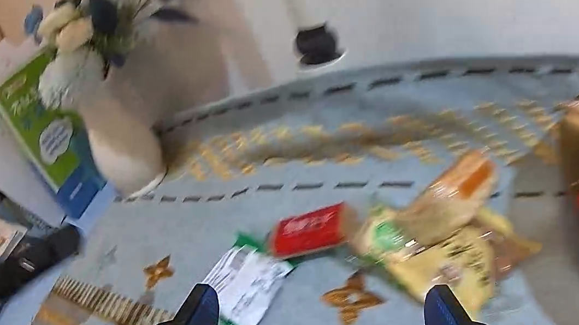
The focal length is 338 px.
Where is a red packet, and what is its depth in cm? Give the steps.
Pixel: (310, 236)
Edges: (267, 244), (356, 220)
Size in pixels = sqrt((356 - 267)^2 + (244 - 220)^2) = 92 px
Physical size: about 6.7 cm
Depth = focal length * physical size / size in pixels = 338 * 6.7 / 92 = 24.6 cm
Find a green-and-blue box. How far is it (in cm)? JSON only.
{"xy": [42, 127], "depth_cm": 36.6}
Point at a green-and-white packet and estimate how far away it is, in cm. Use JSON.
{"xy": [250, 285], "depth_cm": 23.8}
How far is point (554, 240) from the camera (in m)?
0.20
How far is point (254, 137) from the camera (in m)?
0.33
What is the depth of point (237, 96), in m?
0.31
